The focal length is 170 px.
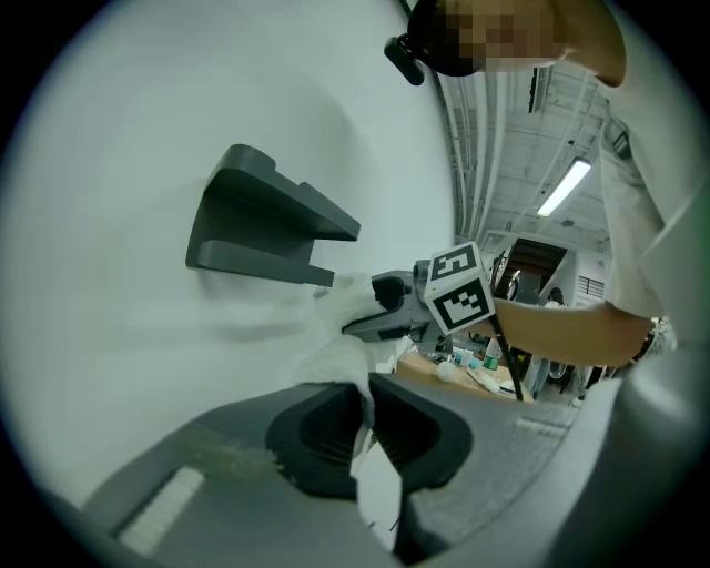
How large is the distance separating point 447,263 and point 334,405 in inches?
6.97

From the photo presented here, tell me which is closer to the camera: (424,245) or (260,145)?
(260,145)

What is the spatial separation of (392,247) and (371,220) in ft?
0.523

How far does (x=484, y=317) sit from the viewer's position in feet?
0.512

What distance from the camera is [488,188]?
1.694 metres

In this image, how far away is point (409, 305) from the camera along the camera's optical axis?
0.203 m

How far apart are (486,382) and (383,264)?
0.891 metres

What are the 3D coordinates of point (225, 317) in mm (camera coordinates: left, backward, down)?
(163, -175, 40)

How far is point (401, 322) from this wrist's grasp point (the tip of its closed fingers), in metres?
0.092

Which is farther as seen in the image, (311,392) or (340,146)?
(340,146)

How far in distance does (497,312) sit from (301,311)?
0.299 m

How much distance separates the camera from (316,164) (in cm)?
23.4

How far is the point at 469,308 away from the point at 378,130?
1.539 ft

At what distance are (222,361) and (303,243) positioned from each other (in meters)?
0.205

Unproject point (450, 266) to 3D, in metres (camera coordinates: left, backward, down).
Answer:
(-0.102, -0.168, -0.020)

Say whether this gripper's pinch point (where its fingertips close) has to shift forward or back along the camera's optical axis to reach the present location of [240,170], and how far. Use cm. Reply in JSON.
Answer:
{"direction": "back", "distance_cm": 2.3}

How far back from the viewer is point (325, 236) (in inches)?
9.57

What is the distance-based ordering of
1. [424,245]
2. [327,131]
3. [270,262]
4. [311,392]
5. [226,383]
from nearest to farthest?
[311,392] → [270,262] → [226,383] → [327,131] → [424,245]

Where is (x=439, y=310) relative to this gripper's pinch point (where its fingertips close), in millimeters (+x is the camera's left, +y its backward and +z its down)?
(-77, -52, -28)

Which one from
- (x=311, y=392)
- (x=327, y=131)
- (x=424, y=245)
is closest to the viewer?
(x=311, y=392)

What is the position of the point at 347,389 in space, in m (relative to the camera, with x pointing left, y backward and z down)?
(0.005, -0.081, 0.056)

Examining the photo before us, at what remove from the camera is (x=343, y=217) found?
0.592 ft

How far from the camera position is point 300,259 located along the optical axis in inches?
9.94

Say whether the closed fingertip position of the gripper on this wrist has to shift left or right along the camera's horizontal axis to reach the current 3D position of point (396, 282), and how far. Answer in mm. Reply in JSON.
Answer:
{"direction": "right", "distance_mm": 55}

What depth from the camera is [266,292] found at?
217mm

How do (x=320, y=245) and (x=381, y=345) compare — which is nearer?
(x=381, y=345)

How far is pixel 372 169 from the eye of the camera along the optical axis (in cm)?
35.5
